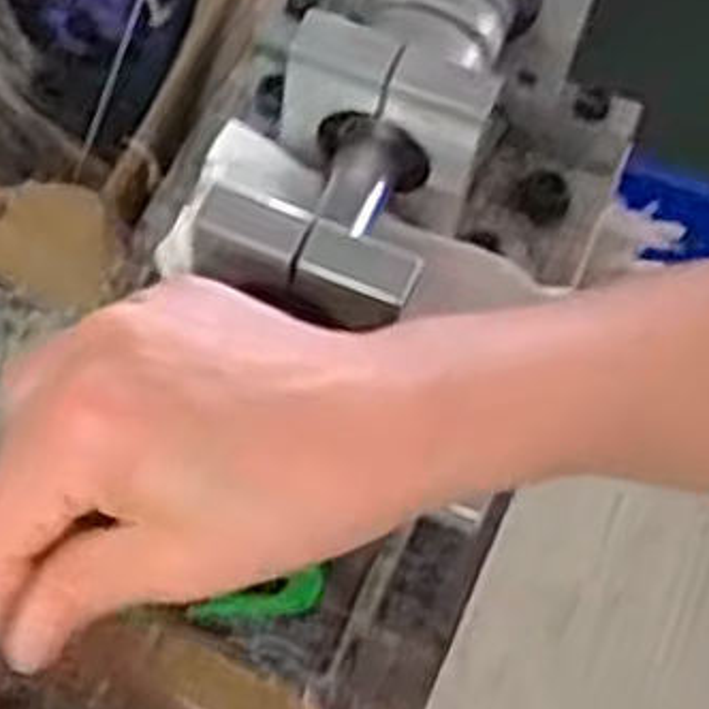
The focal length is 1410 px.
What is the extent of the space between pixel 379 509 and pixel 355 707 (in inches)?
7.69

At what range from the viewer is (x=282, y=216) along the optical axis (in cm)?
37.6

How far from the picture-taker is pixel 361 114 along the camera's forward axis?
425mm

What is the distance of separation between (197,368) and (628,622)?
0.269 metres

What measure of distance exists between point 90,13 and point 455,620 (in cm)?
29.1

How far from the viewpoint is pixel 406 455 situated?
0.322 m

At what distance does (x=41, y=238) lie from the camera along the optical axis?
0.513 m

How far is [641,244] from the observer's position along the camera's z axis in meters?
0.569

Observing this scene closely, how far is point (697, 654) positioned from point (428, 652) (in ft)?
0.324

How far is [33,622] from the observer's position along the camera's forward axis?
33.7 centimetres

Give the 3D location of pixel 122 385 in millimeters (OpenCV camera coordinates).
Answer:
(-51, 7, 307)

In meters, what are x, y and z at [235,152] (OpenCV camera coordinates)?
(-0.037, -0.063, 0.435)

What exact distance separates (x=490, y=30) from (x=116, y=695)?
0.237m

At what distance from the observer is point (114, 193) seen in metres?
0.477

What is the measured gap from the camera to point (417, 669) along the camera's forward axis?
1.660 feet

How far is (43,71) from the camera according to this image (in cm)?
56.3

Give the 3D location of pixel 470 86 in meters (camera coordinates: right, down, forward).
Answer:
(0.033, -0.076, 0.404)
